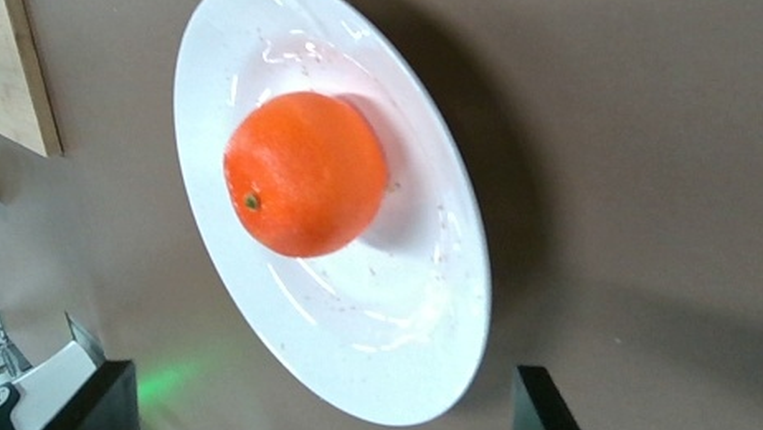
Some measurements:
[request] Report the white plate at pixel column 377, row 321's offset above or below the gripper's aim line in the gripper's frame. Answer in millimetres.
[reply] down by 46 mm
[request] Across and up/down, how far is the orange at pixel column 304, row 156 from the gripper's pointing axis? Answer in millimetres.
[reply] left by 16 mm and up by 45 mm
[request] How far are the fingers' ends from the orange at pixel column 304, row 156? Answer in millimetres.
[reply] approx. 112 mm
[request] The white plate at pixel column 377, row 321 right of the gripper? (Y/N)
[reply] Y
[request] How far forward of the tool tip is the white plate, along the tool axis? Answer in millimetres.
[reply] approx. 154 mm
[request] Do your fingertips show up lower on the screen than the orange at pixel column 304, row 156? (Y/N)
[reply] Y
